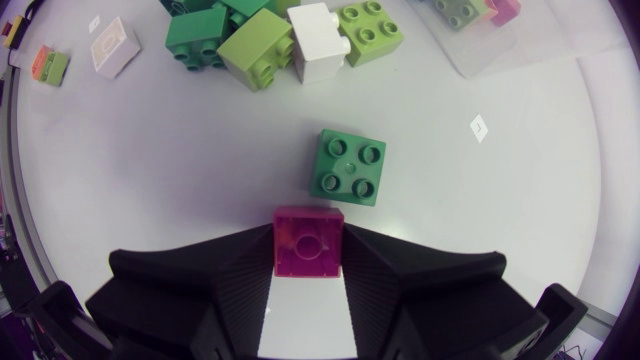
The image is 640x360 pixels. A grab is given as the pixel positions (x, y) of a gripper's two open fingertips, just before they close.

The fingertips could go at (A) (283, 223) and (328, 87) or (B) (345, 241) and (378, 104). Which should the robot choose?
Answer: B

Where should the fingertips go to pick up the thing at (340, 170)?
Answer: [[291, 158], [390, 177]]

